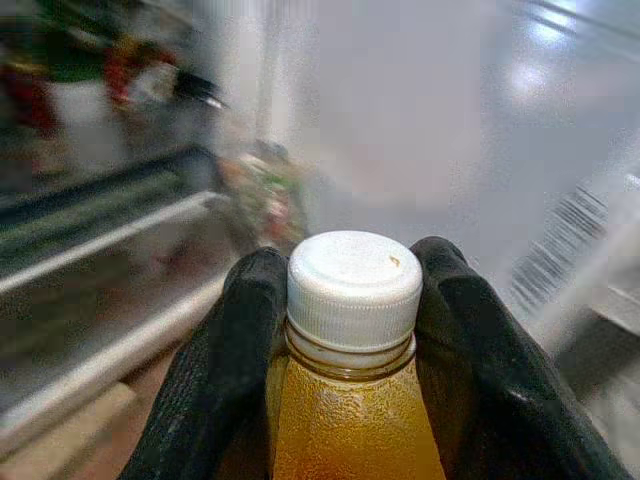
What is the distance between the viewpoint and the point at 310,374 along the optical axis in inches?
3.29

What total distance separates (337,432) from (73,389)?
737 millimetres

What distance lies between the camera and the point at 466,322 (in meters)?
0.067

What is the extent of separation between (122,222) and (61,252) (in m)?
0.097

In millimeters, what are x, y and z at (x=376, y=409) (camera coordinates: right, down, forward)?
(12, 37, 85)

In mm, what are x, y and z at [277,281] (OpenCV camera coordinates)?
(-8, 9, 79)

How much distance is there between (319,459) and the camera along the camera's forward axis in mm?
89

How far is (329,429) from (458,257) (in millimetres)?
46

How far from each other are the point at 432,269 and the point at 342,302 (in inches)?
0.81

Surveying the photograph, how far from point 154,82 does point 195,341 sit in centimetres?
66.2

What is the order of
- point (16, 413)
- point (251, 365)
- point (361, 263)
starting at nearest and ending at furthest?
point (251, 365) → point (361, 263) → point (16, 413)

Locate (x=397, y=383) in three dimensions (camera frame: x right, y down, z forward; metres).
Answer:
(0.017, 0.031, 0.084)

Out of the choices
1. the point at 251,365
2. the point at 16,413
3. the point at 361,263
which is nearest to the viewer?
the point at 251,365

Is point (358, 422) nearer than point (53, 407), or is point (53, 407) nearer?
point (358, 422)

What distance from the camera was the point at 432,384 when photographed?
79 mm

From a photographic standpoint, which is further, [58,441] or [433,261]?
[58,441]

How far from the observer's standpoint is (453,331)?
0.067 metres

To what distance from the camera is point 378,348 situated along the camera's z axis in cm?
7.9

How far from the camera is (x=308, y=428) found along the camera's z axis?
3.41 inches

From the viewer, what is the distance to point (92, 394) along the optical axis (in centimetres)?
70.5

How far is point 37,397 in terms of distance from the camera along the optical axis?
0.635 meters

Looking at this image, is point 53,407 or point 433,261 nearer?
point 433,261

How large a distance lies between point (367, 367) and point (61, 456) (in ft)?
2.574
